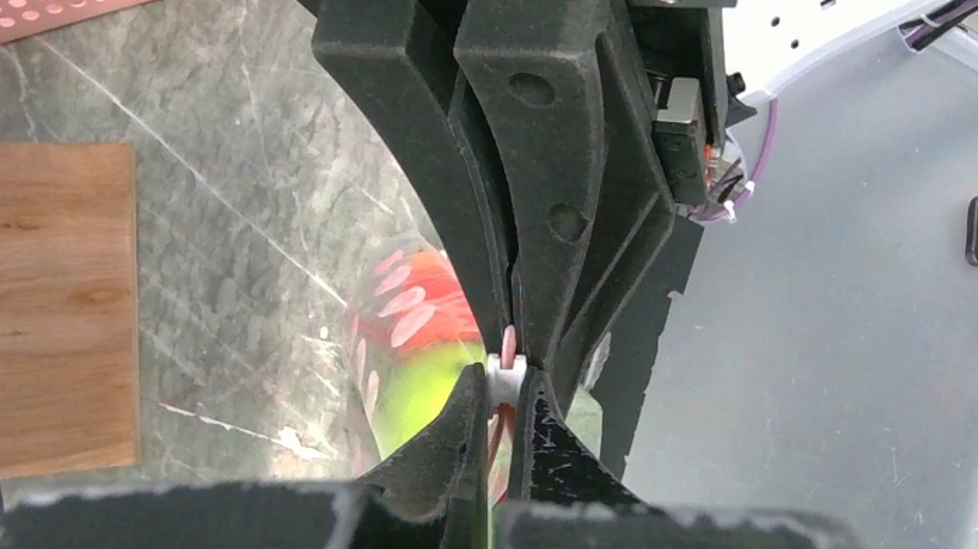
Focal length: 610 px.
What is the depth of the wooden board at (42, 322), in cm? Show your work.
Real size ≈ 22.0 cm
Edges: (39, 145), (46, 472)
Size in pixels = sqrt((46 - 39)^2 + (472 - 145)^2) = 327 px
Depth = focal length * real size / size in pixels = 610 * 22.0 / 327 = 41.0 cm
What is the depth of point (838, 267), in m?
0.577
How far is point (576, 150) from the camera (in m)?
0.108
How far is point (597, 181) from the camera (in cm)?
11.6
